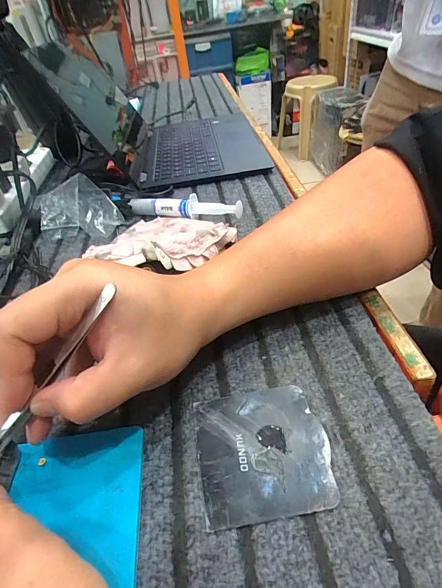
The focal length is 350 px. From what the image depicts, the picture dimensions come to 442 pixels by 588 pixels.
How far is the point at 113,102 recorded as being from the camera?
170.1 cm

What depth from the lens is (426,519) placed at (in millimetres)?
180

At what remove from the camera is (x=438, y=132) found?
0.886 feet

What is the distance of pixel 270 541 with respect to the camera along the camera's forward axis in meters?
0.181

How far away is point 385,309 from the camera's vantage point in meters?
0.293

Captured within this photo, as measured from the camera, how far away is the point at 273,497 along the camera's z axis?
0.194 meters

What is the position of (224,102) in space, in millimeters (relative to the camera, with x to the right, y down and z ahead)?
(8, -480, 871)

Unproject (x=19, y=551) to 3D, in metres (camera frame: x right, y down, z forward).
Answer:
(-0.078, 0.100, 0.135)

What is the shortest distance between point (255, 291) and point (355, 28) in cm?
272.7

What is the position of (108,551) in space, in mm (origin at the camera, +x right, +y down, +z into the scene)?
(-59, 135, 182)

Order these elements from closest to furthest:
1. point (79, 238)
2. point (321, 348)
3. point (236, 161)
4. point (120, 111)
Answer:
point (321, 348), point (79, 238), point (236, 161), point (120, 111)

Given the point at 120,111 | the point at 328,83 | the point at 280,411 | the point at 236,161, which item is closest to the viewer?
the point at 280,411

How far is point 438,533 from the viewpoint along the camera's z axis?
0.175m

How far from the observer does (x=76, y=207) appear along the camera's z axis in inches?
16.86

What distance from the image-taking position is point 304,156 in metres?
2.674

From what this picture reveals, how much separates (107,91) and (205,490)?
72.07 inches

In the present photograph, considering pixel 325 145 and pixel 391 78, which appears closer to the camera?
pixel 391 78

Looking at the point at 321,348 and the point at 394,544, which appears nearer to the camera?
the point at 394,544

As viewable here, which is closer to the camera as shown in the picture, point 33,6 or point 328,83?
point 33,6

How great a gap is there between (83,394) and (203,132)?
1.992ft

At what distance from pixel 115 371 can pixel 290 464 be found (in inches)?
4.57

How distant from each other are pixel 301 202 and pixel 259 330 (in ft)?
0.377

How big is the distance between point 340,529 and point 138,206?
39.6 centimetres
